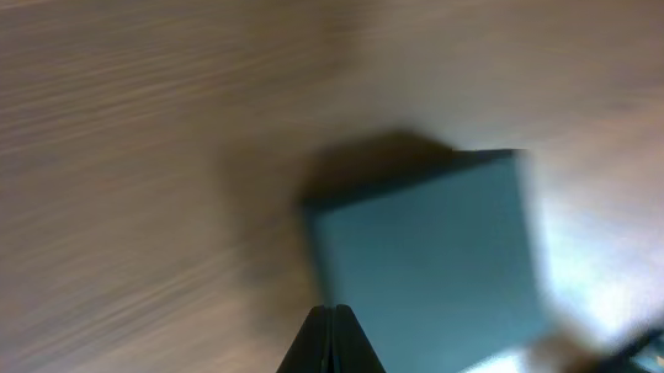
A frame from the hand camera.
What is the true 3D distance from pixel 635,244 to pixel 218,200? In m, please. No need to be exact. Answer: 0.55
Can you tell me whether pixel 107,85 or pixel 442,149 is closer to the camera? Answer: pixel 107,85
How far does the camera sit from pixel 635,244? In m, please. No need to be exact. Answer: 0.54
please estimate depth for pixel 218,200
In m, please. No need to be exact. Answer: 0.36
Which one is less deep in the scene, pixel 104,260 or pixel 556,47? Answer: pixel 104,260
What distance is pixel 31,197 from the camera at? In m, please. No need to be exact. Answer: 0.31
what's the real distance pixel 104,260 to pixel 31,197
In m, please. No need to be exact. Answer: 0.07
